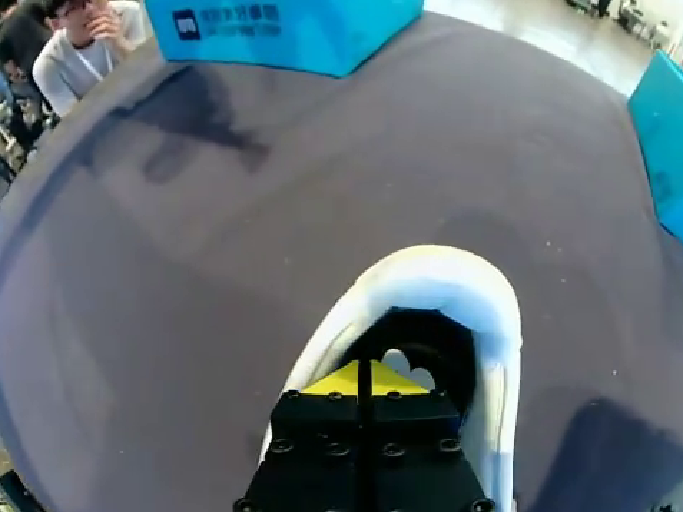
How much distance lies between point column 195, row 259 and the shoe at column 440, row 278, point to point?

19.6 cm

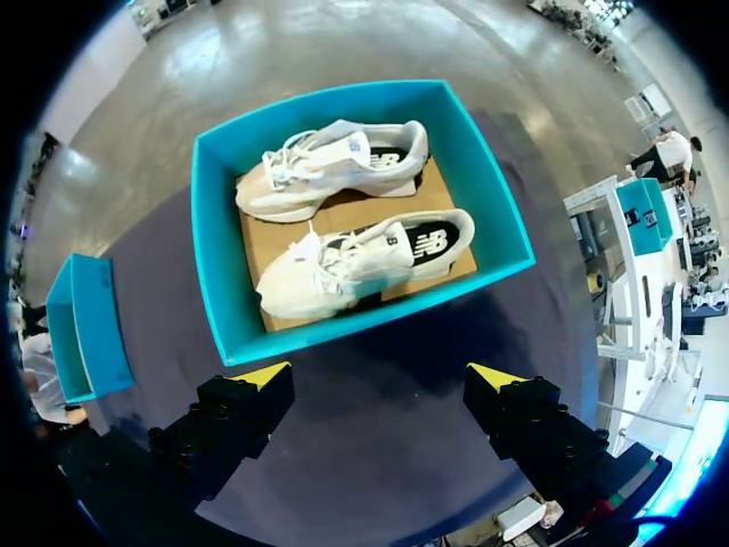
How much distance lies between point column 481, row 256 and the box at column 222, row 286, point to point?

36.8 cm

